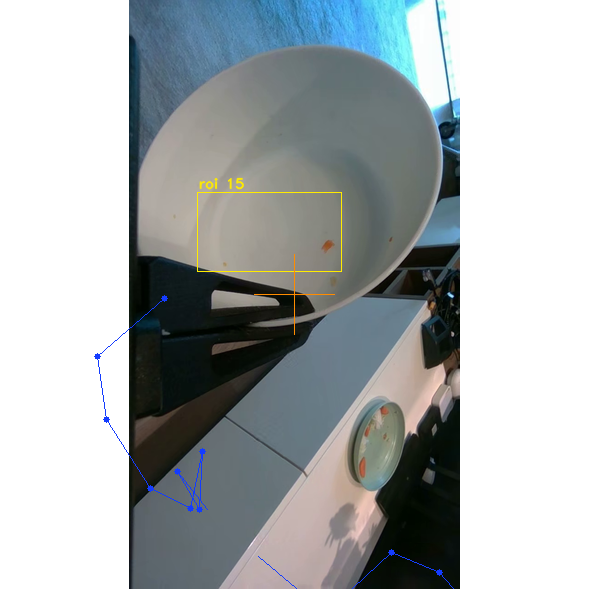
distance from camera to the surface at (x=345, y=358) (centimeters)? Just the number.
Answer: 79.3
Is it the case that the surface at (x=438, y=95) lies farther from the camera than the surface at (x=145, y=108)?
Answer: Yes.
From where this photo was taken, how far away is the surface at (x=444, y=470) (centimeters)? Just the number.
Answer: 83.3
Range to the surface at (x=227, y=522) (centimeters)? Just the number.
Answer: 51.4
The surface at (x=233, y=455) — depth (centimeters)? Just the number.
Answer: 64.2
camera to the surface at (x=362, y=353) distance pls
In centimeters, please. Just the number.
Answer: 78.1
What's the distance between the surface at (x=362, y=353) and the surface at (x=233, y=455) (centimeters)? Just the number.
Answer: 39.4
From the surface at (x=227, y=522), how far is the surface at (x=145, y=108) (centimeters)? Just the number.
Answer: 91.0
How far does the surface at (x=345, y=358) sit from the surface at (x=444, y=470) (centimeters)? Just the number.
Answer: 44.0
